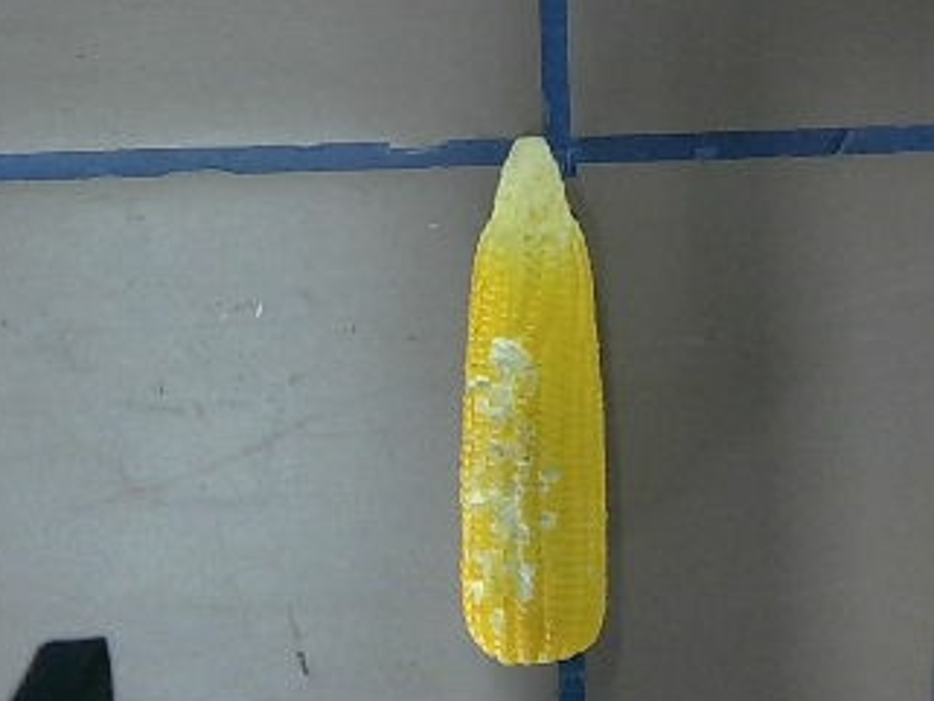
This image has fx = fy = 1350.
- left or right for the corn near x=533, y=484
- right
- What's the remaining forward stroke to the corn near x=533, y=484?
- 30.8 centimetres
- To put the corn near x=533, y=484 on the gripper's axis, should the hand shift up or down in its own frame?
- down
